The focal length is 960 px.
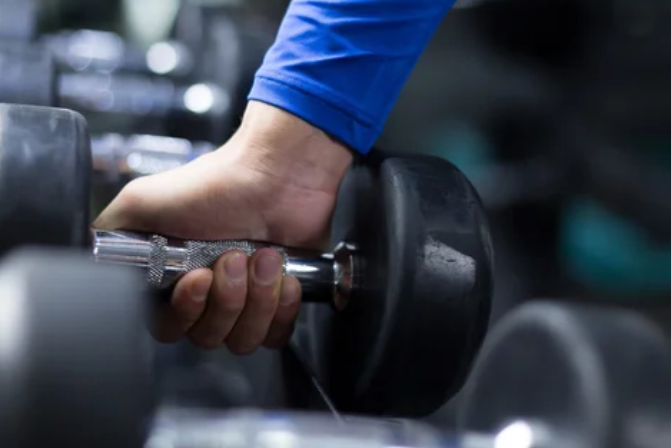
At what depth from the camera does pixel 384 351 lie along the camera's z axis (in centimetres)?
59

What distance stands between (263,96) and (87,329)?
0.94ft

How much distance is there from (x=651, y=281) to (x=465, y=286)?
1.70 m

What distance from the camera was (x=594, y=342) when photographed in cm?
61

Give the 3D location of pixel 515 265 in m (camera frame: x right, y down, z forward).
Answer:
(0.36, 0.08, 1.91)

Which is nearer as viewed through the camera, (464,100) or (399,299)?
(399,299)

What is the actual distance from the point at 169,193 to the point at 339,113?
0.13 m

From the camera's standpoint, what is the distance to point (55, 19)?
2420 millimetres

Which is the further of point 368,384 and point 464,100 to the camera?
point 464,100

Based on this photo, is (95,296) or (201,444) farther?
(201,444)

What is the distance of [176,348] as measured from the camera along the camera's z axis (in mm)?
942

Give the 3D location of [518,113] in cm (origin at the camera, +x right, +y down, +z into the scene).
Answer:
(43, -26, 225)

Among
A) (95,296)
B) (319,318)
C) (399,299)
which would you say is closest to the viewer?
(95,296)

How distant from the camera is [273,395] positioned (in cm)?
75

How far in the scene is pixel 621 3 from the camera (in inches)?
85.6

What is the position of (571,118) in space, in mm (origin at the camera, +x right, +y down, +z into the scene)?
(548, -246, 2239)

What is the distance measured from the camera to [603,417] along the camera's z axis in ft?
1.93

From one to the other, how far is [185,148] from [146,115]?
292 mm

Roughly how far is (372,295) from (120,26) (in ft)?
6.70

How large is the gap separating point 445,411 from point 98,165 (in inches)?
13.5

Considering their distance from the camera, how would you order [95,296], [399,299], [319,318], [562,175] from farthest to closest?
1. [562,175]
2. [319,318]
3. [399,299]
4. [95,296]

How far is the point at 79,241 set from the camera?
490mm

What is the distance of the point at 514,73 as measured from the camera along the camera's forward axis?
2.25m
